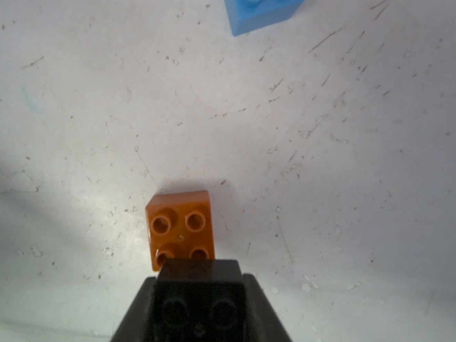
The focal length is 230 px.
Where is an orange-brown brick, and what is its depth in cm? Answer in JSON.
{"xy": [179, 221], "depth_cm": 10.7}
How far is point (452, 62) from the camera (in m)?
0.129
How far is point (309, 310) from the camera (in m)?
0.141
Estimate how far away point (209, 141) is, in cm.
13.1
